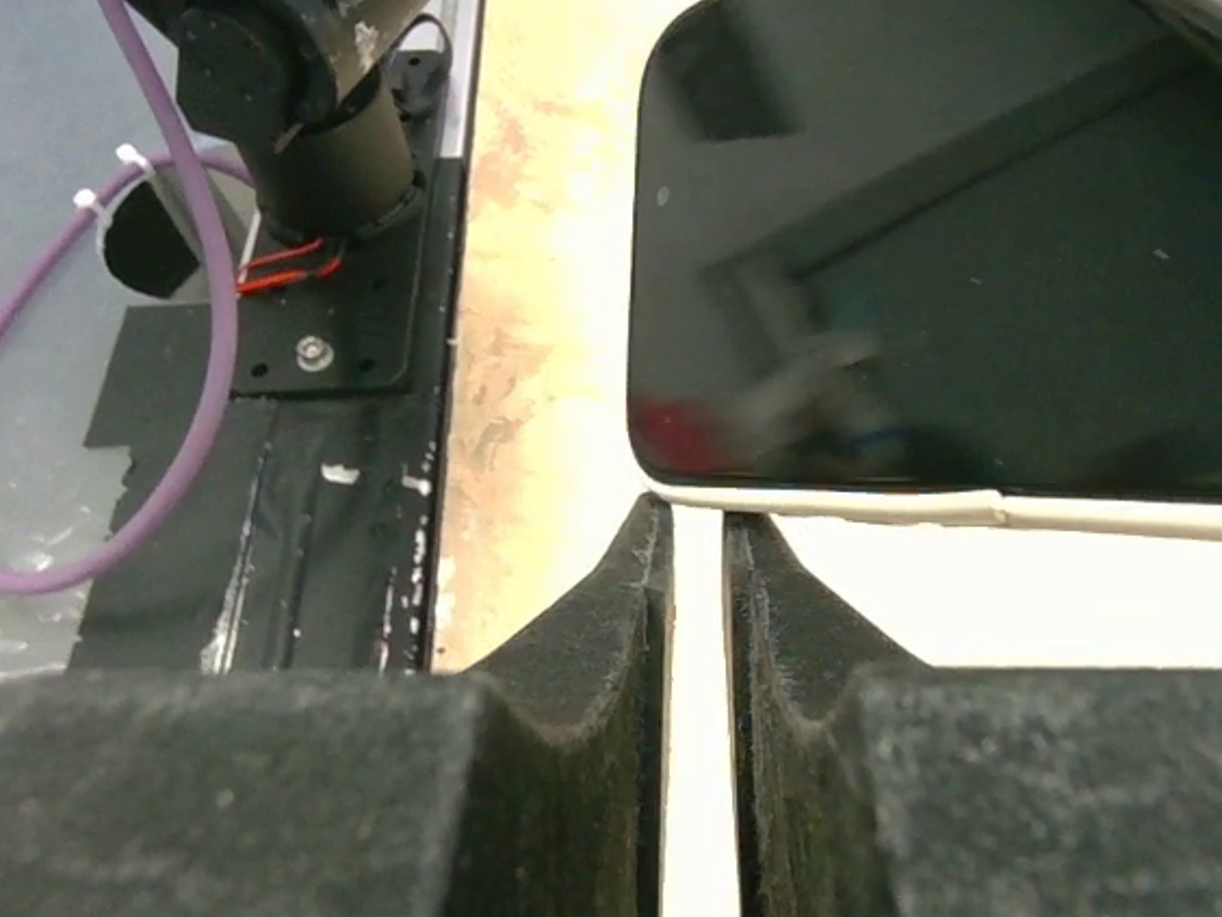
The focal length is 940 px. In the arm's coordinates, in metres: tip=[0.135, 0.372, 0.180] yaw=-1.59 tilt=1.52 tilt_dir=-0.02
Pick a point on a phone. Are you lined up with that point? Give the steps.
Phone: pixel (1034, 298)
Going straight down, the gripper lands at: (700, 508)
Gap right in the image ≈ 0.034 m
Gap up in the image ≈ -0.011 m (as if seen from straight overhead; perspective puts the point's pixel above the landing spot)
Image right, in the arm's axes = (cos(yaw), sin(yaw)) = (cos(-1.59), sin(-1.59)) = (-0.019, -1.000)
Image up, in the arm's axes = (-sin(yaw), cos(yaw)) = (1.000, -0.019)
Move = gap right × image right + gap up × image up = 0.034 × (-0.019, -1.000) + (-0.011) × (1.000, -0.019) = (-0.012, -0.034) m
Target = tip + move = (0.135, 0.372) + (-0.012, -0.034) = (0.123, 0.338) m
Length of the move = √((-0.012)² + (-0.034)²) = 0.036 m
Lined up (within 0.02 m)? 0.036 ≥ 0.02, so no
